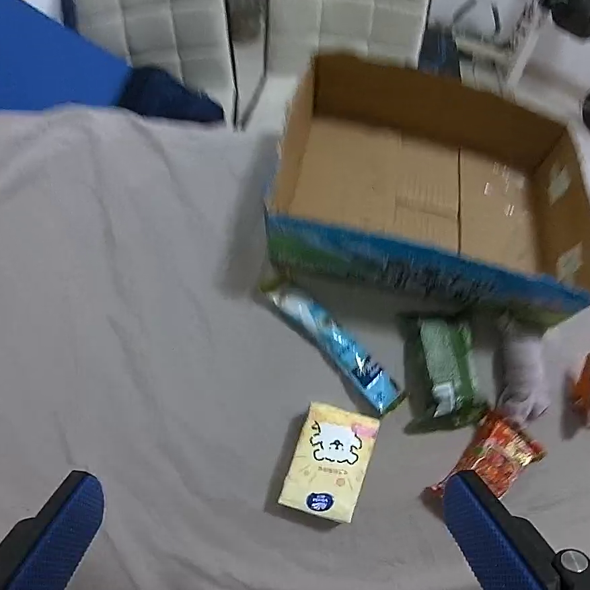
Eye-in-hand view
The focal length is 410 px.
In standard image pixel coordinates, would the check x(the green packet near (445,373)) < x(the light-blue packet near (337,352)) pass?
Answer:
no
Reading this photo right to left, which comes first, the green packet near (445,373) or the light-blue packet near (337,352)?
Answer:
the green packet
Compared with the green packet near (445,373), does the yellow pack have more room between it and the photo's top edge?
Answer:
yes
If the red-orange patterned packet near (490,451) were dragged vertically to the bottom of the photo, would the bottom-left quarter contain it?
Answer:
no
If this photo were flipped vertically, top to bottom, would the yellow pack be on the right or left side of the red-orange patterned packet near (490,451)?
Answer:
left
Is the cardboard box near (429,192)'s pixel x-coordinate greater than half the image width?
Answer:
yes
